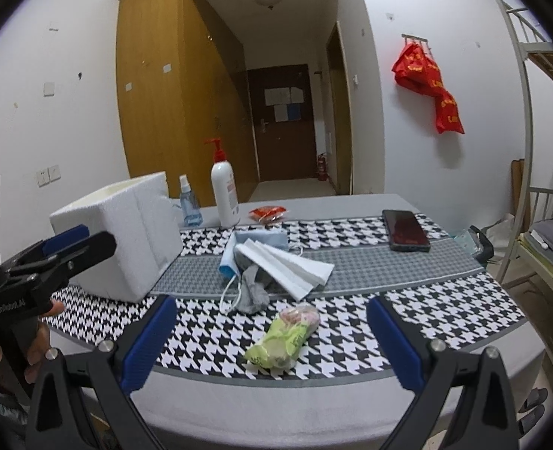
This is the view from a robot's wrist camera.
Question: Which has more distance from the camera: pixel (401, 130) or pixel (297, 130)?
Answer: Pixel (297, 130) is farther.

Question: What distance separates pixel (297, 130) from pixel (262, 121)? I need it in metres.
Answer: 0.63 m

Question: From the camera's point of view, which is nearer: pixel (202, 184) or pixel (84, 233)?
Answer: Pixel (84, 233) sits closer.

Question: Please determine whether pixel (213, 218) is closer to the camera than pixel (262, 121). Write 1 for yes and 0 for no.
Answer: 1

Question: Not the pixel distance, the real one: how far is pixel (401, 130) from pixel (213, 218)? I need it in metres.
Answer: ~1.25 m

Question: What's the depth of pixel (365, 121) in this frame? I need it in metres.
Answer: Somewhere near 1.52 m.

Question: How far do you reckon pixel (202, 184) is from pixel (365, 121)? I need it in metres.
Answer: Around 1.33 m, point to point.

